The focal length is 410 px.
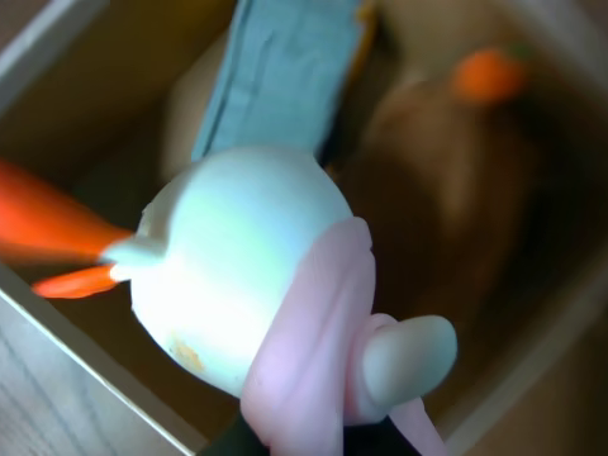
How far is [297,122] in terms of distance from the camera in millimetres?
152

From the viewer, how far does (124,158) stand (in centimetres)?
21.6

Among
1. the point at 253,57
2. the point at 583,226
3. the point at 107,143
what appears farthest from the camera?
the point at 107,143

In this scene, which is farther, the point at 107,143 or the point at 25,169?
the point at 107,143

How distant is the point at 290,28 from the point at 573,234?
0.141m

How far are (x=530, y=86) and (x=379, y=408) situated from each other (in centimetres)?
14.3

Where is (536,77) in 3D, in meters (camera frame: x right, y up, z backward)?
(0.086, 0.055, -0.149)

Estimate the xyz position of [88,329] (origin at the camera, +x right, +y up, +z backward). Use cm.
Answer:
(-7.3, -3.4, -13.9)

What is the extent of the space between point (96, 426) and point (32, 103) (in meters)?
0.181

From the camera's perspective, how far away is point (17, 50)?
0.115 metres

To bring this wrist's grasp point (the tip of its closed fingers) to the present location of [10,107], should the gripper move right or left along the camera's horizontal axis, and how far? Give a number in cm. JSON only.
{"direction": "left", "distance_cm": 8.9}

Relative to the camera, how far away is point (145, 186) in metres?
0.217

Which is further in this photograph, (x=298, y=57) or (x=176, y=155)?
(x=176, y=155)

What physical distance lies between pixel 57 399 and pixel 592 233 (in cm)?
27.3

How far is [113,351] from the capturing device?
0.141 metres

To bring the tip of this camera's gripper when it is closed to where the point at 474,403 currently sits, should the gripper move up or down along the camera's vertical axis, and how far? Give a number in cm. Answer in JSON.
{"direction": "down", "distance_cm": 2.7}

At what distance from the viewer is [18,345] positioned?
0.222m

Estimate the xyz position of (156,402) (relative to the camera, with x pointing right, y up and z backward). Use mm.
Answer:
(-50, -59, -139)

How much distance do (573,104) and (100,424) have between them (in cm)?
27.3

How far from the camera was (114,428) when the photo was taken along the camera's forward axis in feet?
0.749

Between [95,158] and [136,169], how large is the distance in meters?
0.020

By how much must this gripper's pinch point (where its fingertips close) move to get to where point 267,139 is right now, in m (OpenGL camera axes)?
(-0.014, 0.067, -0.058)

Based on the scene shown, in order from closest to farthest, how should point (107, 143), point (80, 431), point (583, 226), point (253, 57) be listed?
point (253, 57) → point (583, 226) → point (107, 143) → point (80, 431)

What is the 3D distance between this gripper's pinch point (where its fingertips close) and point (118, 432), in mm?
187

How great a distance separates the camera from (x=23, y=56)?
4.54 inches

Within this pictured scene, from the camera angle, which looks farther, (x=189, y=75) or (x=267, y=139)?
(x=189, y=75)

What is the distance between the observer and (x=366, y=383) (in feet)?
0.205
